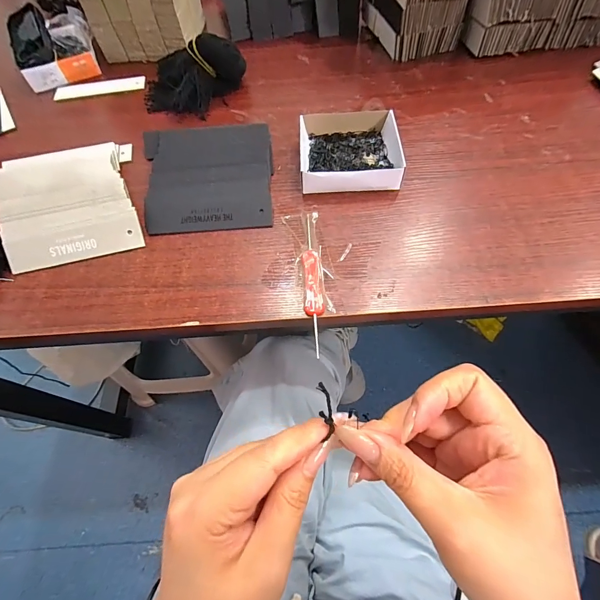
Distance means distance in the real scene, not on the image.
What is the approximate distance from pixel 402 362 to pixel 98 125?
90.8 centimetres

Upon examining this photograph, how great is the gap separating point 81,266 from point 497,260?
38.8 cm

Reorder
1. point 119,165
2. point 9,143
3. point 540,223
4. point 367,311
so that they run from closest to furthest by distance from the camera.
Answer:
1. point 367,311
2. point 540,223
3. point 119,165
4. point 9,143

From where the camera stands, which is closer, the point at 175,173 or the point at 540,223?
the point at 540,223

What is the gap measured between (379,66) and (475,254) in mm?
351

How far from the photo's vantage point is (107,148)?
0.380 meters

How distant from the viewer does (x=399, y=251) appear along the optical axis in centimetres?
31.0

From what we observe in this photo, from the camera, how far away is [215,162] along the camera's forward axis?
357 millimetres

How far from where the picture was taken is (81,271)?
1.047 ft

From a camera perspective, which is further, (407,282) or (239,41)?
(239,41)

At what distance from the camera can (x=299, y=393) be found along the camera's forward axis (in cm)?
37.1

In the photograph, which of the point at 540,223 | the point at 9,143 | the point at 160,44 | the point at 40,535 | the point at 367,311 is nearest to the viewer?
the point at 367,311

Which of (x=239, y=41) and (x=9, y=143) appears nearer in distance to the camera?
(x=9, y=143)

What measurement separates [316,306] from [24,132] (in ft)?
1.566

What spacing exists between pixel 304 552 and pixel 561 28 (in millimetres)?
708

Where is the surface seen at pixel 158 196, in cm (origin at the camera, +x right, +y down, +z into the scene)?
(-14.7, -10.7, 34.7)

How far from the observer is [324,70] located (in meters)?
0.482

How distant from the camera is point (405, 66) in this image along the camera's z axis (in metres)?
0.477

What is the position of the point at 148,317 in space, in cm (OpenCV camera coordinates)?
(-13.1, 1.5, 29.0)

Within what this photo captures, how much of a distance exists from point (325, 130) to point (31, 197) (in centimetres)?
32.9

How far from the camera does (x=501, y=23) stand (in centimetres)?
43.0

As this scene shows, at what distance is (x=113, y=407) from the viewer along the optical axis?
0.915 m

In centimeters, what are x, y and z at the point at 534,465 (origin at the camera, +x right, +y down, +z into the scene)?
(9.1, 6.4, 13.0)
